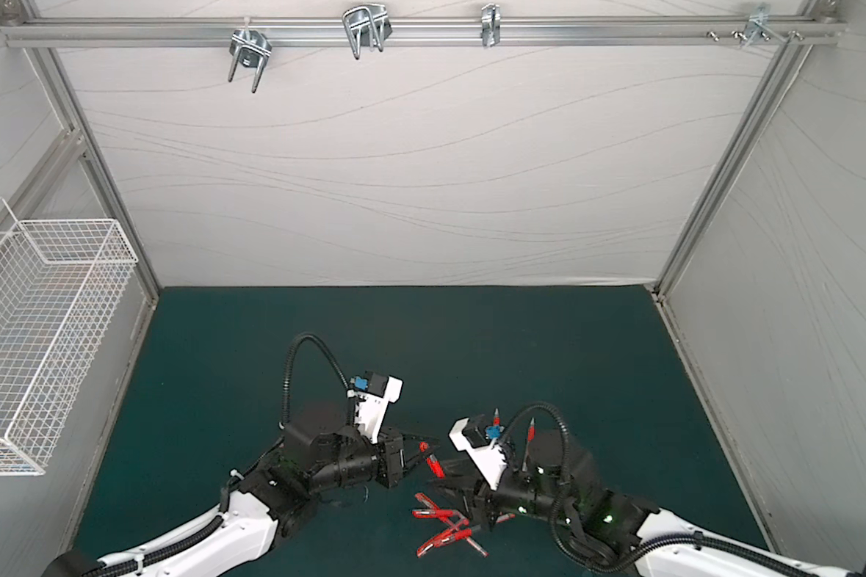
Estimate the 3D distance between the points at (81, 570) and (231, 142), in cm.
78.0
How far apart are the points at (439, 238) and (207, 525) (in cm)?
82.0
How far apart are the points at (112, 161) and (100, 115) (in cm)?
9.0
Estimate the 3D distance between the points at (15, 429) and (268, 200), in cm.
66.0
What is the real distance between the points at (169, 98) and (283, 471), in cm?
68.1
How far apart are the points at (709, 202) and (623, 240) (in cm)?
17.5
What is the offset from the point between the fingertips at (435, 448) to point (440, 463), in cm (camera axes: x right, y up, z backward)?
0.6, -2.2, -0.1
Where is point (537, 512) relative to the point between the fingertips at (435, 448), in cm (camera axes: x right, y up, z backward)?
11.7, -6.0, 9.8
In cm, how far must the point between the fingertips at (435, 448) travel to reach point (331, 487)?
16.6
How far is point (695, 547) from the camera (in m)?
0.54
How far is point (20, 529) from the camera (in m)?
0.81
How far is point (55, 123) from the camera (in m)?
0.92
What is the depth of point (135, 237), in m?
1.14
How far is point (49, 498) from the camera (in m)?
0.88
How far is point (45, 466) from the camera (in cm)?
60.5
